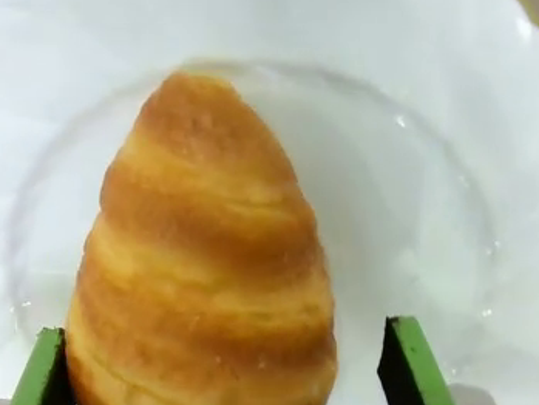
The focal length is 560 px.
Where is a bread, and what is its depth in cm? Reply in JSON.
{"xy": [206, 266], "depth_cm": 11.4}
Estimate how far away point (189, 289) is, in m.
0.11
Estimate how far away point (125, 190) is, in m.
0.12
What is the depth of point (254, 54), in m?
0.12
